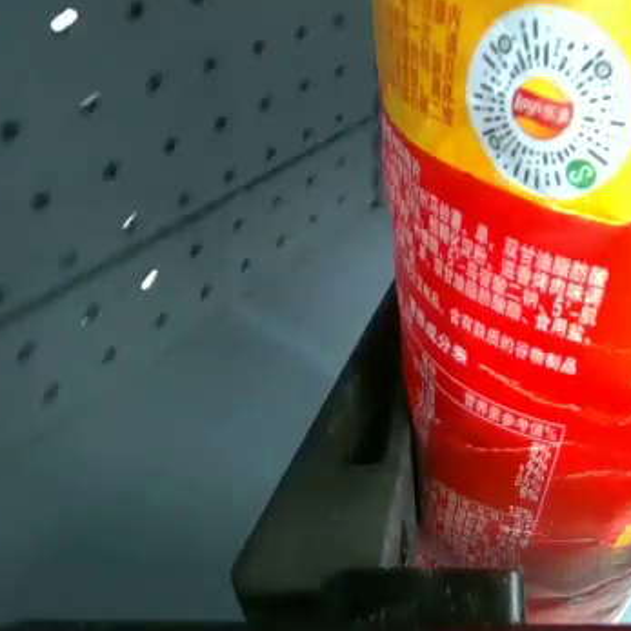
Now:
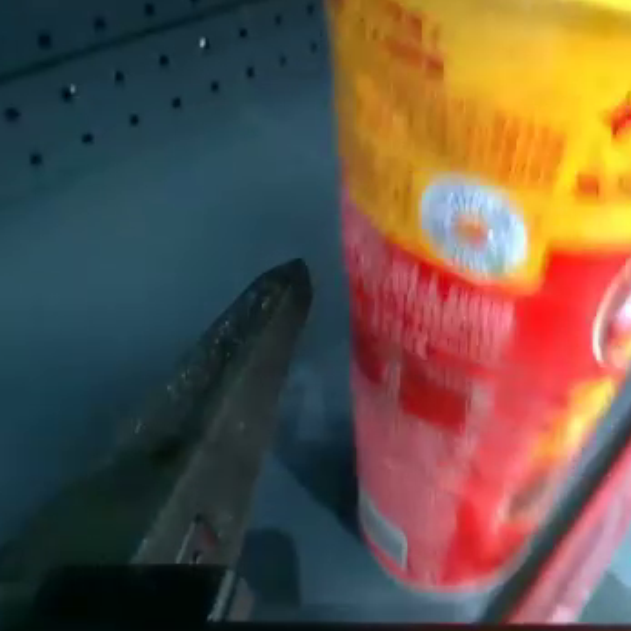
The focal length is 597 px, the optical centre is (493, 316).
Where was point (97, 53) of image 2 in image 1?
[65, 295]
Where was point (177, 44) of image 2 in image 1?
[162, 258]
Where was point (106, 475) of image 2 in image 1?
on the gripper
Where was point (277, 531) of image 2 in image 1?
out of view
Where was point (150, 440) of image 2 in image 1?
on the gripper
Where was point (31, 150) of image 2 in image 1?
out of view
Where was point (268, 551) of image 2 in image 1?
out of view
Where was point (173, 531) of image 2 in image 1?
on the gripper
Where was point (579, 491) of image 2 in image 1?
out of view
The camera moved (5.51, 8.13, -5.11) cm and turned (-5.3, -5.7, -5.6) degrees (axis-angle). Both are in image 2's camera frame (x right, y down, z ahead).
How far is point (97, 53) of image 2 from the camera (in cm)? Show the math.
Same point in image 1: (65, 295)
Lens distortion: small
Without the rotation = (65, 295) rotated by (5.3, 5.7, 5.6) degrees = (152, 206)
Disparity in y = 206 - 53 = 153 px
Pixels from centre = 206 - 316 = -110 px
Depth = (focal length × move down - pixels from centre × move ahead) / disparity = (597 × 8.13 - (-110) × (-5.11)) / 153 = (4853.61 - 562.1) / 153 = 4291.51 / 153 = 28.0 cm
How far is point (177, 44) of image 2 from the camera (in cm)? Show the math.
Same point in image 1: (162, 258)
Lens distortion: small
Without the rotation = (162, 258) rotated by (5.3, 5.7, 5.6) degrees = (241, 177)
Disparity in y = 177 - 44 = 133 px
Pixels from centre = 177 - 316 = -139 px
Depth = (focal length × move down - pixels from centre × move ahead) / disparity = (597 × 8.13 - (-139) × (-5.11)) / 133 = (4853.61 - 710.29) / 133 = 4143.32 / 133 = 31.2 cm
